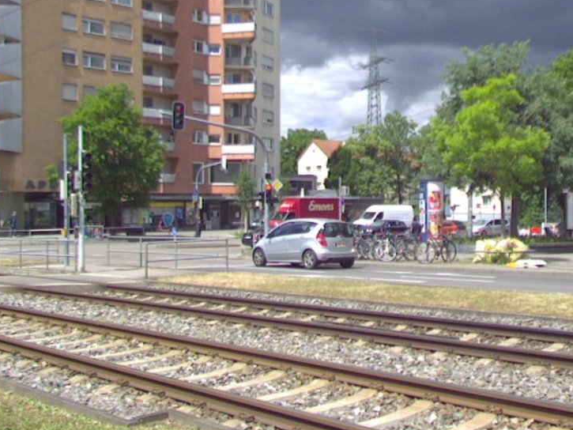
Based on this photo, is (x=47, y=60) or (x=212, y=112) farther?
(x=212, y=112)

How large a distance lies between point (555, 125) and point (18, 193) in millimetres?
43241

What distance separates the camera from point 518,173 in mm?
23985

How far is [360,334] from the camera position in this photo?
1042 centimetres

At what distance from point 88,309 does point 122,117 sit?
41.8 meters

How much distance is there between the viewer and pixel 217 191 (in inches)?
2963

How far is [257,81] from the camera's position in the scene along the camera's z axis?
8039 centimetres

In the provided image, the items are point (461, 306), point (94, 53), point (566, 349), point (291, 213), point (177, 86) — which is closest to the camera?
point (566, 349)

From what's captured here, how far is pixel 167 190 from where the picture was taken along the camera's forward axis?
233ft

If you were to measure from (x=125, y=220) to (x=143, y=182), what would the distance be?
15.8ft

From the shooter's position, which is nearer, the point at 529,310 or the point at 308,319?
the point at 529,310

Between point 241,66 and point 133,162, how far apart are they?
22594 millimetres

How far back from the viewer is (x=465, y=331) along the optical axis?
10.9 meters

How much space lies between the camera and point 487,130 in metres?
25.9

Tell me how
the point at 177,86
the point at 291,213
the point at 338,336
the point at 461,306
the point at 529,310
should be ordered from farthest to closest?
the point at 177,86 > the point at 291,213 > the point at 461,306 > the point at 529,310 > the point at 338,336

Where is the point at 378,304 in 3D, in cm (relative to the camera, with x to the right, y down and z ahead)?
(158, 147, 1318)

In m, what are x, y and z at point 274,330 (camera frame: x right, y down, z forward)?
(-0.16, 1.63, 11.46)

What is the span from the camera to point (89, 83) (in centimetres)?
6625

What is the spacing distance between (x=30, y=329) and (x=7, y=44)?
54.3m

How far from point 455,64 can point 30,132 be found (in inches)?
1523

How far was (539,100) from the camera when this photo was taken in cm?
3451

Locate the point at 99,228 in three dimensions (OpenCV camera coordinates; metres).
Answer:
(-15.23, 1.10, 66.47)

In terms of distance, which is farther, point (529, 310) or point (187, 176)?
point (187, 176)
